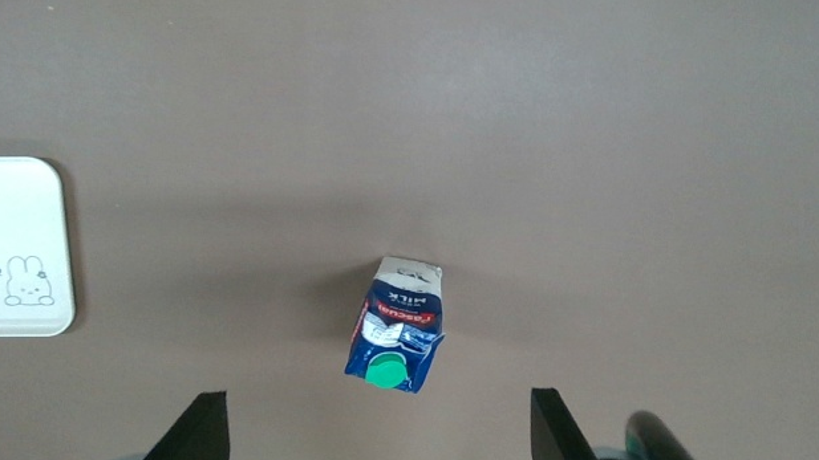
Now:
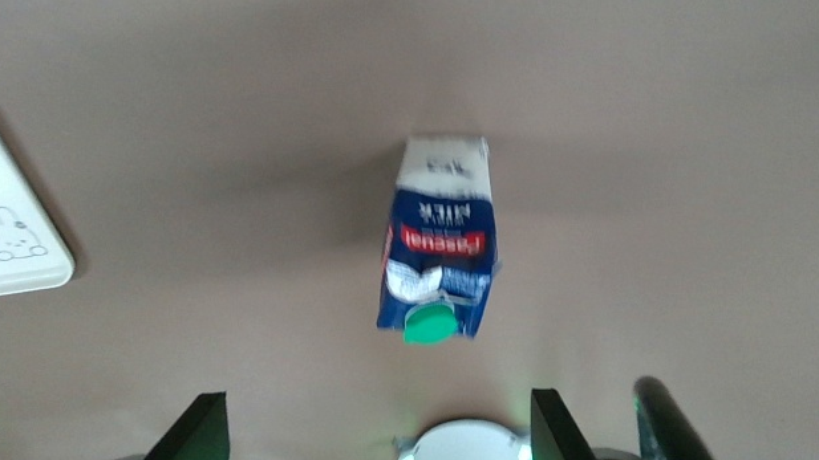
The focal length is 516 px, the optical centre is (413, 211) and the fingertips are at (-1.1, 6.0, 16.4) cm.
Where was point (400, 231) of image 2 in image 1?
[374, 302]
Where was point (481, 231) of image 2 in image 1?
[432, 313]
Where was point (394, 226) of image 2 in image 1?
[371, 298]
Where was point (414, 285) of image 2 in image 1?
[382, 333]
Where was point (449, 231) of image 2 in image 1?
[409, 309]
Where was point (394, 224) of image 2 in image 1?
[371, 297]
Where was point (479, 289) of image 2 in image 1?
[428, 345]
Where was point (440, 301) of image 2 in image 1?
[397, 350]
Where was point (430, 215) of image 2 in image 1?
[396, 298]
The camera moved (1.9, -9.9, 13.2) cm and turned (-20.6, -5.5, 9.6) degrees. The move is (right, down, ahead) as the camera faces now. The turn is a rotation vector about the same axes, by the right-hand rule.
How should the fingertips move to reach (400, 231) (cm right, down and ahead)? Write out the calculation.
In image 1: (374, 302)
Lens distortion: small
Without the rotation = (374, 302) rotated by (20.6, 5.5, -9.6) degrees = (424, 116)
Shift in y = 116 - 231 = -115 px
Pixels from centre = 116 - 211 = -95 px
Depth = (focal length * move down - pixels from centre * move ahead) / shift = (516 * (-9.9) - (-95) * 13.2) / (-115) = (-5108.4 - (-1254)) / (-115) = -3854.4 / (-115) = 33.5 cm
Right of the camera = (x - centre x) * depth / focal length = (400 - 413) * 33.5 / 516 = -0.8 cm
Down from the camera = (y - centre y) * depth / focal length = (231 - 211) * 33.5 / 516 = 1.3 cm
Offset = (right, down, depth) - fingertips = (-0.8, 1.3, 33.5) - (-1.1, 6.0, 16.4) = (0.3, -4.7, 17.1) cm
Between the fingers? no
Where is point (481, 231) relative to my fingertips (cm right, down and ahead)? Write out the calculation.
In image 1: (432, 313)
Lens distortion: small
Without the rotation = (432, 313) rotated by (20.6, 5.5, -9.6) degrees = (483, 117)
Shift in y = 117 - 231 = -114 px
Pixels from centre = 117 - 211 = -94 px
Depth = (focal length * move down - pixels from centre * move ahead) / shift = (516 * (-9.9) - (-94) * 13.2) / (-114) = (-5108.4 - (-1240.8)) / (-114) = -3867.6 / (-114) = 33.9 cm
Right of the camera = (x - centre x) * depth / focal length = (481 - 413) * 33.9 / 516 = 4.5 cm
Down from the camera = (y - centre y) * depth / focal length = (231 - 211) * 33.9 / 516 = 1.3 cm
Offset = (right, down, depth) - fingertips = (4.5, 1.3, 33.9) - (-1.1, 6.0, 16.4) = (5.6, -4.7, 17.5) cm
Between the fingers? no
